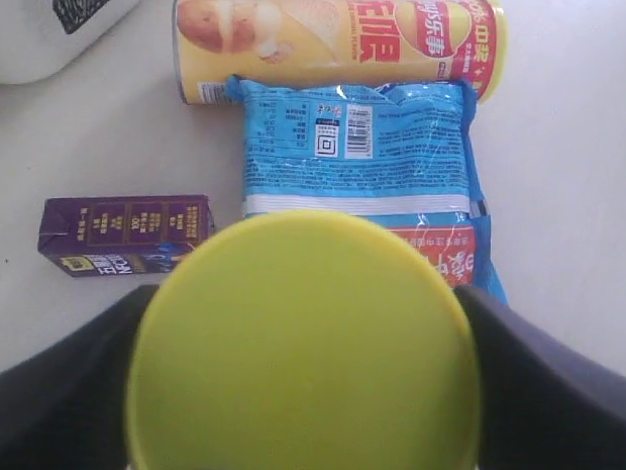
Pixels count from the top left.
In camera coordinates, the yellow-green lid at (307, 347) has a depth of 102 millimetres.
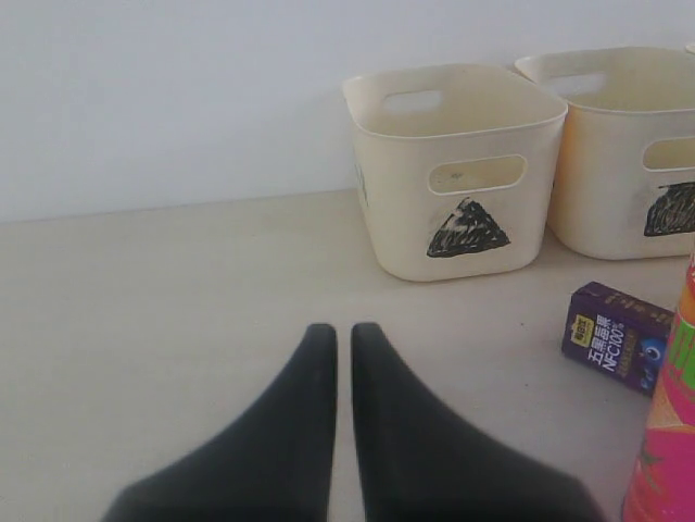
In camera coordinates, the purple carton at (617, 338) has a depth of 349 millimetres.
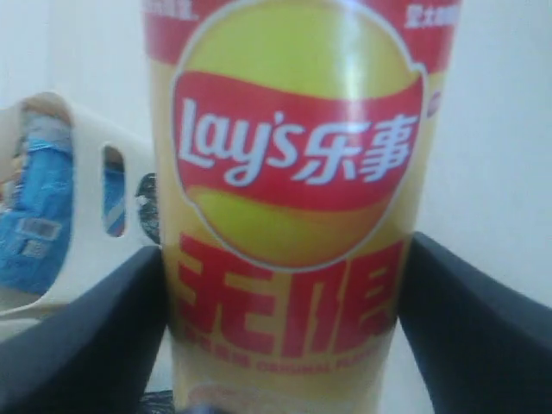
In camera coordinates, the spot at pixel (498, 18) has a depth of 346 millimetres.
